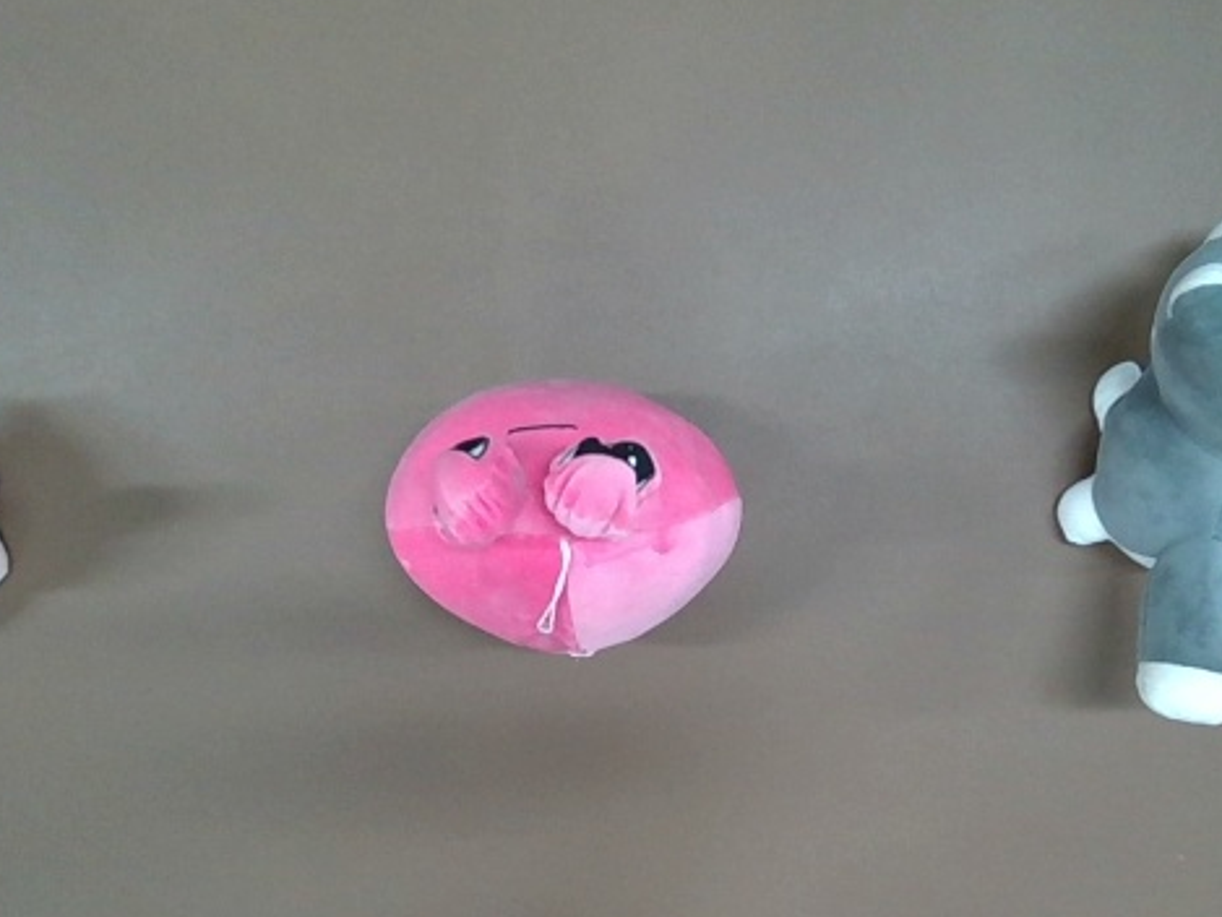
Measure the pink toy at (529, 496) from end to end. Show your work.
Physical span ≈ 16.4 cm
Opposite edges: (417, 440), (704, 584)
Span in the image = √((704 - 417)² + (584 - 440)²) = 321 px
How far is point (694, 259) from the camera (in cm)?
60.3
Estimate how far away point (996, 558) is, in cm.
63.1
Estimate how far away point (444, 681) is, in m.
0.652
